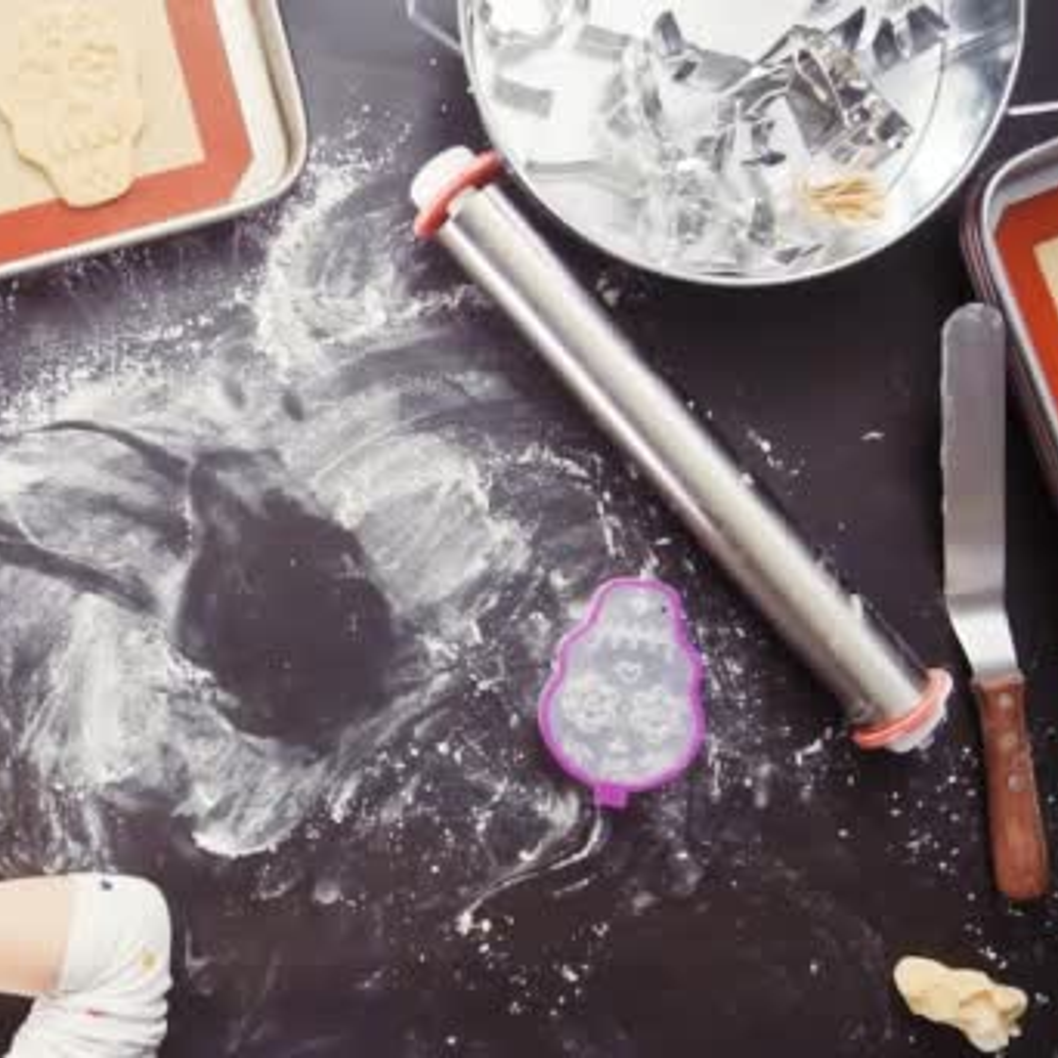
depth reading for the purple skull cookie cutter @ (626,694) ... 114 centimetres
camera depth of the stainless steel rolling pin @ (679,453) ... 111 centimetres
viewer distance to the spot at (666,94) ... 111 centimetres
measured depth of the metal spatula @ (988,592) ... 114 centimetres
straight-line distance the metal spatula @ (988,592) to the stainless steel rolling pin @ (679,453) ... 20 centimetres
